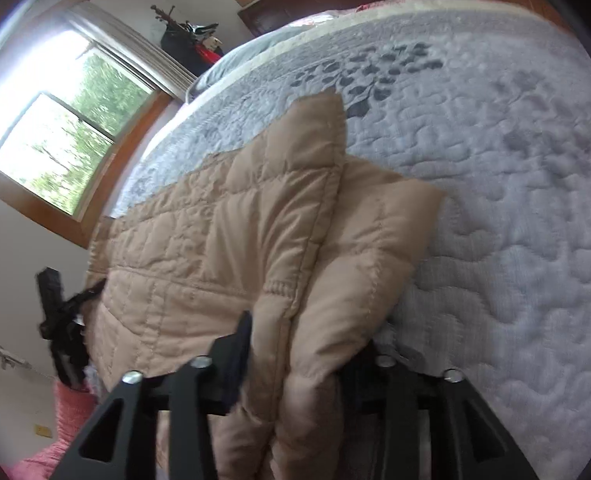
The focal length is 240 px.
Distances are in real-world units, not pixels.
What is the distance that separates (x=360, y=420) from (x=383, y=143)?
0.177 metres

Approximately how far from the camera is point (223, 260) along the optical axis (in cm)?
13.5

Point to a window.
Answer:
[60, 147]

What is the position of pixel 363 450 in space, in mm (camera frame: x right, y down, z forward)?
(34, 102, 79)

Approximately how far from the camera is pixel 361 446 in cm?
8.1

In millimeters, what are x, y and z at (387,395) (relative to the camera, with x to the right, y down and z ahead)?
(28, 46, 57)

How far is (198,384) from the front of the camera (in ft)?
0.206

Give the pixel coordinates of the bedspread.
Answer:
(507, 224)

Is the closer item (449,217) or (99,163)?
(449,217)

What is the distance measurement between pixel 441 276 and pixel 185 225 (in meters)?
0.179

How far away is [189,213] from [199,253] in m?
0.047

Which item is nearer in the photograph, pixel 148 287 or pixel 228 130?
pixel 148 287

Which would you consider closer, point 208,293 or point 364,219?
point 364,219

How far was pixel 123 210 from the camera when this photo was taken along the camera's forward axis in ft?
1.881

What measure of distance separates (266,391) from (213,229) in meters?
0.106

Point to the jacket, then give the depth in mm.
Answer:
(176, 243), 173 mm

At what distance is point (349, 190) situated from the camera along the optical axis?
0.350 ft

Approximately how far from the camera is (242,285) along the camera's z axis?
0.125 m

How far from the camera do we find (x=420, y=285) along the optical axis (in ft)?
0.358

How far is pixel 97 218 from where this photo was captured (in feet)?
3.854
